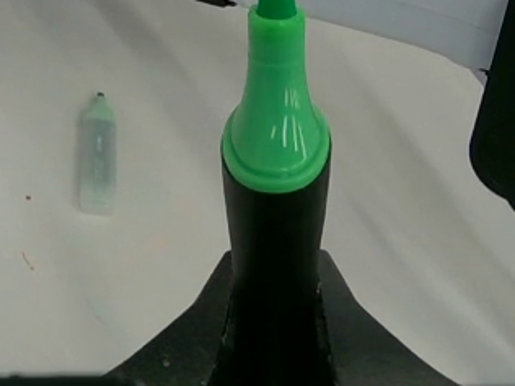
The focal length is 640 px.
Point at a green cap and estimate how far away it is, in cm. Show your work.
Location: (276, 137)
Edges: (266, 191), (304, 14)
Apparent size = sqrt((304 - 266)^2 + (191 - 14)^2) = 181 px
Actual size: about 2.5 cm
Distance from the camera = focal length * actual size / apparent size = 640 * 2.5 / 181 = 8.8 cm
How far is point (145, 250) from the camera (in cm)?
42.6
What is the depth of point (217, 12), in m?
0.607
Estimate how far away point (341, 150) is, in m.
0.577
